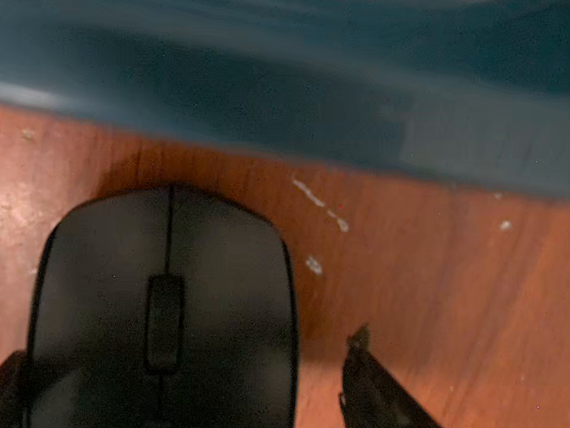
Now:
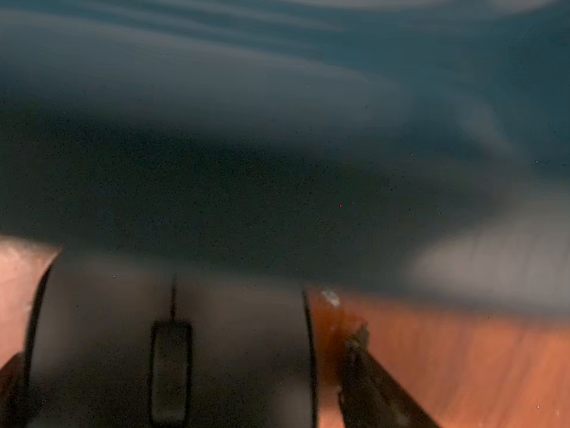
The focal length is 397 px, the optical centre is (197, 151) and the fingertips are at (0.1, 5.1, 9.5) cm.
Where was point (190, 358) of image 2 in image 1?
[182, 307]
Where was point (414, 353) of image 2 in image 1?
[391, 319]
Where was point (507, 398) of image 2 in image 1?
[476, 363]
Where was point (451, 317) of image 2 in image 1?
[425, 287]
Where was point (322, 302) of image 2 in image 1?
[306, 269]
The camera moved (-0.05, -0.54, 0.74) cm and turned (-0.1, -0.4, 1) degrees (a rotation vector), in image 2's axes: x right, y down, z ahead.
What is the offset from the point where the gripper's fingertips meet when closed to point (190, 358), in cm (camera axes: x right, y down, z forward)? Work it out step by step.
Same point in image 1: (182, 307)
Lens distortion: small
Without the rotation = (182, 307) rotated by (0.1, 0.4, -1) degrees = (188, 306)
Parallax in y = 306 - 358 = -52 px
Pixels from centre = 306 - 151 = 155 px
Depth = (focal length × move down - pixels from centre × move ahead) / parallax = (397 × (-0.54) - 155 × 0.74) / (-52) = (-214.38 - 114.7) / (-52) = -329.08 / (-52) = 6.3 cm
Right of the camera ≈ -0.1 cm
Down from the camera ≈ 3.1 cm
Offset = (right, down, depth) - fingertips = (-0.1, 3.1, 6.3) - (0.1, 5.1, 9.5) = (-0.2, -2.0, -3.2) cm
Between the fingers? no
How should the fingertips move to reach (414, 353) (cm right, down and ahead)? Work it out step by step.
Same point in image 1: (391, 319)
Lens distortion: small
Without the rotation = (391, 319) rotated by (0.1, 0.4, -1) degrees = (397, 315)
Parallax in y = 315 - 353 = -38 px
Pixels from centre = 315 - 151 = 164 px
Depth = (focal length × move down - pixels from centre × move ahead) / parallax = (397 × (-0.54) - 164 × 0.74) / (-38) = (-214.38 - 121.36) / (-38) = -335.74 / (-38) = 8.8 cm
Right of the camera ≈ 4.8 cm
Down from the camera ≈ 4.2 cm
Offset = (right, down, depth) - fingertips = (4.8, 4.2, 8.8) - (0.1, 5.1, 9.5) = (4.7, -0.9, -0.7) cm
Between the fingers? maybe
